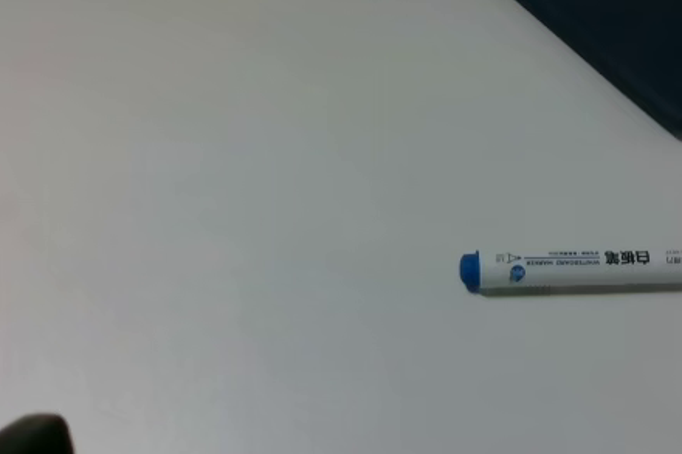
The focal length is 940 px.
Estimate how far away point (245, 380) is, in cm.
36.9
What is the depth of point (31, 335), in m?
0.381
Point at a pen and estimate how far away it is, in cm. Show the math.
Location: (636, 268)
Edges: (634, 249), (635, 286)
Apparent span = sqrt((635 - 634)^2 + (286 - 249)^2) = 37 px
Real span ≈ 1.5 cm
Distance from the camera = focal length * real span / apparent span = 940 * 1.5 / 37 = 38.1 cm
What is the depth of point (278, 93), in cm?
45.2
